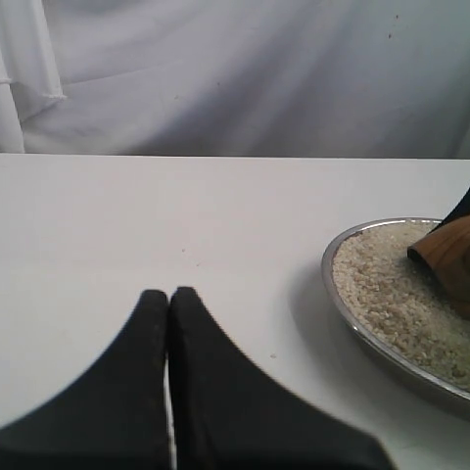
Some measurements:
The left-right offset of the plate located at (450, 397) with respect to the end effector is 16.6 cm to the right.
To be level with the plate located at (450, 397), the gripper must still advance 12.9 cm.
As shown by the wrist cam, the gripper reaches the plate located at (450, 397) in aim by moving down.
